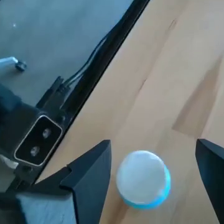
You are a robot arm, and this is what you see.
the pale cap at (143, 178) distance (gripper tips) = 0.7 inches
